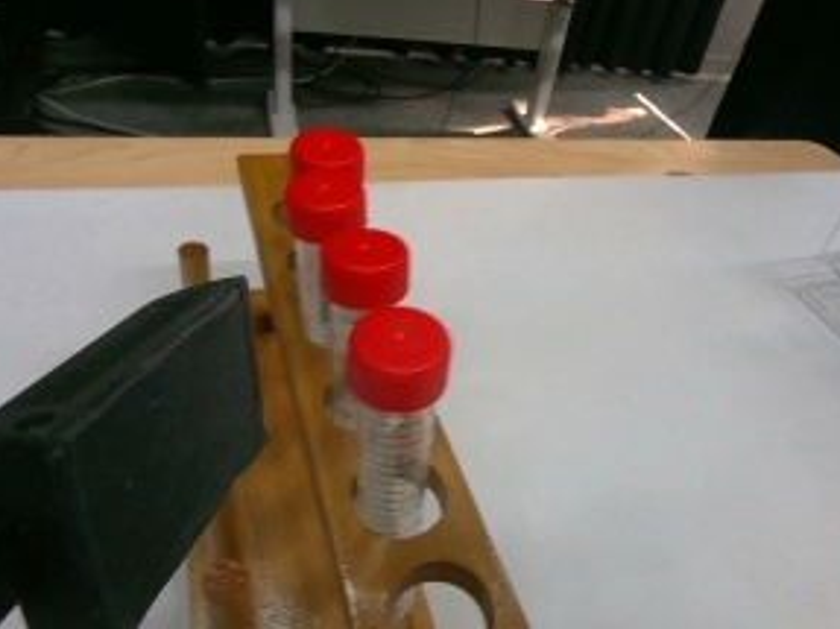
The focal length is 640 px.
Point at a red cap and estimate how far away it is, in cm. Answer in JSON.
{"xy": [399, 337], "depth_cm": 12.8}
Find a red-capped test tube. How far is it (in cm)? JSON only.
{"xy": [326, 197], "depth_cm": 16.0}
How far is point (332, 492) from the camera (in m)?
0.148
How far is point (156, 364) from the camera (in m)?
0.065
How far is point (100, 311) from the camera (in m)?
0.286
